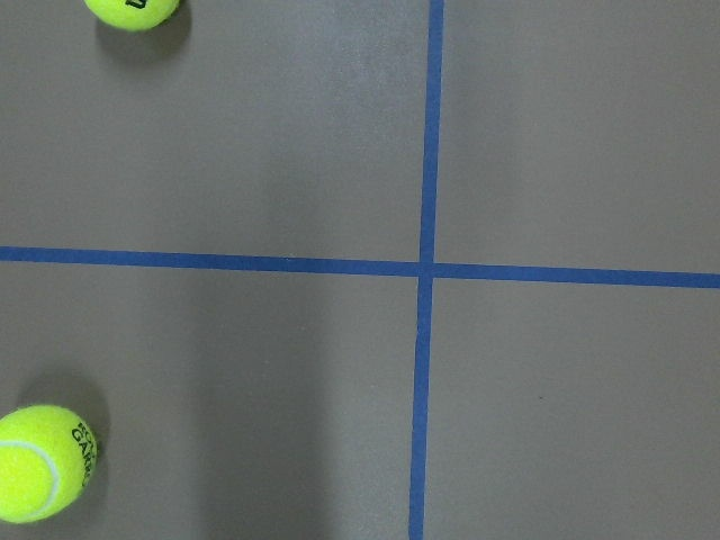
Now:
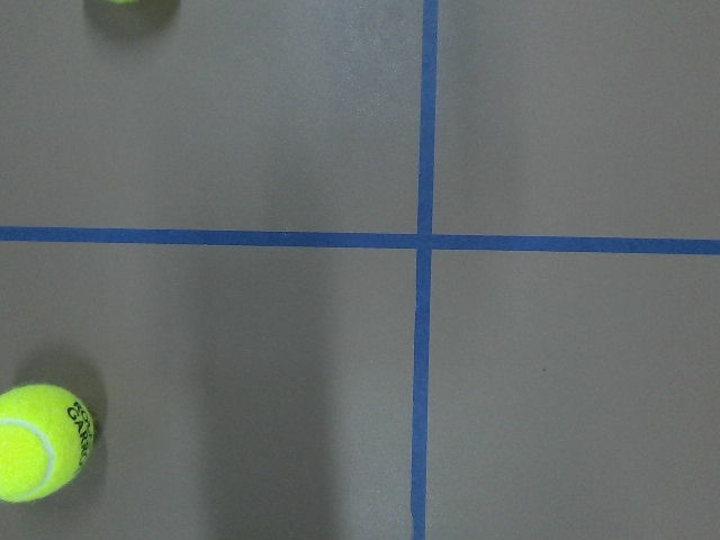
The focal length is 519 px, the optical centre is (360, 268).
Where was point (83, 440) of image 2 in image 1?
[87, 461]
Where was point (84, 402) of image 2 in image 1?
[88, 423]
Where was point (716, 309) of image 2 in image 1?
[708, 341]
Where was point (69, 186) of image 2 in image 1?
[77, 208]
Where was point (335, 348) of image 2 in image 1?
[337, 373]
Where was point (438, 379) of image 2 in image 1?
[437, 405]
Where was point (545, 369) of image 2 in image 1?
[542, 397]
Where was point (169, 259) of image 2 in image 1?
[174, 282]
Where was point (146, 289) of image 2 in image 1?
[151, 312]
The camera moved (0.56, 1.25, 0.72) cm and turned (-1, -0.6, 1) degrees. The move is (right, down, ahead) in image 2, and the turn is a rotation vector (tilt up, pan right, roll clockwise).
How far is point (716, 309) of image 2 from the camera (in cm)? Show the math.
Match in image 1: (708, 341)
Lens distortion: small
With the camera's turn undone = (708, 341) rotated by (1, 0.6, -1) degrees = (716, 326)
Shift in y = 326 - 309 = 17 px
Pixels from centre = 326 - 268 = 58 px
Depth = (focal length · move down - pixels from centre · move ahead) / shift = (519 · 1.25 - 58 · 0.72) / 17 = (648.75 - 41.76) / 17 = 606.99 / 17 = 35.7 cm
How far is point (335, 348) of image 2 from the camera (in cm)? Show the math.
Match in image 1: (337, 373)
Lens distortion: small
With the camera's turn undone = (337, 373) rotated by (1, 0.6, -1) degrees = (344, 364)
Shift in y = 364 - 348 = 16 px
Pixels from centre = 364 - 268 = 96 px
Depth = (focal length · move down - pixels from centre · move ahead) / shift = (519 · 1.25 - 96 · 0.72) / 16 = (648.75 - 69.12) / 16 = 579.63 / 16 = 36.2 cm
